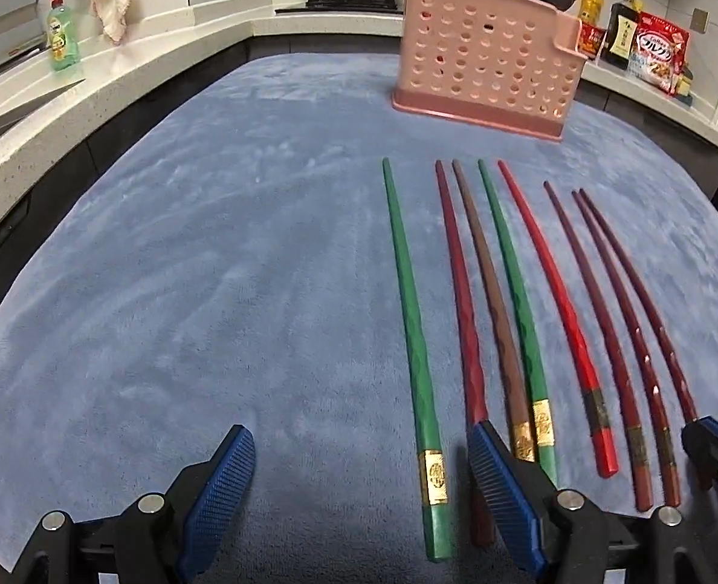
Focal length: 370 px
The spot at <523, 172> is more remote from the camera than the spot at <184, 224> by 6.9 centimetres.
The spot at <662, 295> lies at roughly 19.2 centimetres from the camera.
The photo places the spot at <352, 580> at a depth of 9.3 centimetres.
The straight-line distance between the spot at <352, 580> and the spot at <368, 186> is 21.3 centimetres.
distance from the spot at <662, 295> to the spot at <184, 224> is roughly 31.3 centimetres
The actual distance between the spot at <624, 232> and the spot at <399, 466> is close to 25.0 centimetres.
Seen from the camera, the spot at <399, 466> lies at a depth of 12.1 centimetres.
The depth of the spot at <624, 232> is 23.5 centimetres.
